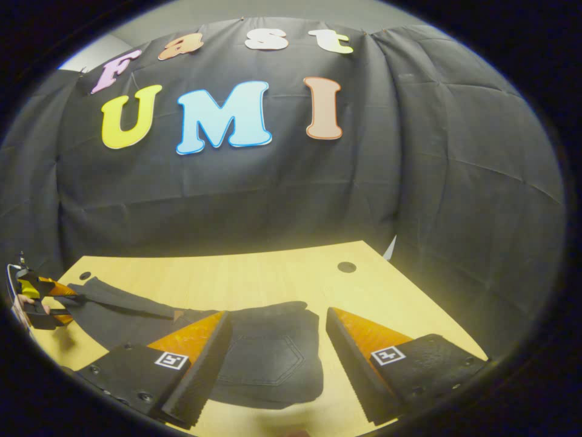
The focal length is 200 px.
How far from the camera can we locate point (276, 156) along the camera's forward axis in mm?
619

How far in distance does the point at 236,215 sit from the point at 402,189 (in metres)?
0.672

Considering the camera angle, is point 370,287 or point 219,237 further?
point 219,237

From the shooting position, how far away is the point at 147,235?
59.4 centimetres

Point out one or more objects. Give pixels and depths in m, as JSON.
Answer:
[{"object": "tabletop", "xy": [264, 273], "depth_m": 0.476}]

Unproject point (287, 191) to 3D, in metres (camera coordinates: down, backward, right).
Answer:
(-0.108, -0.676, -0.013)

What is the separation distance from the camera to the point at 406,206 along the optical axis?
0.693m

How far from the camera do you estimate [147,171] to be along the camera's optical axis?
0.537 meters

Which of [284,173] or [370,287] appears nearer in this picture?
[370,287]

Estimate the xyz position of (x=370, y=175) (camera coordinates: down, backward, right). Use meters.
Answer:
(-0.194, -0.714, 0.318)

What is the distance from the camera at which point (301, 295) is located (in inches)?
15.41

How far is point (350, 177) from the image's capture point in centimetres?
71.9

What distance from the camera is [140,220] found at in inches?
22.55

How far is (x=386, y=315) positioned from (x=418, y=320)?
8.3 cm

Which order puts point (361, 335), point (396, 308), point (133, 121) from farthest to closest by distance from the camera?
point (133, 121) > point (396, 308) > point (361, 335)

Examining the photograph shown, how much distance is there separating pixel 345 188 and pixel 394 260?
1.397 feet

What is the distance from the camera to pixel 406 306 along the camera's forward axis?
338 mm

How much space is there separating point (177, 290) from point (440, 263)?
2.679 ft
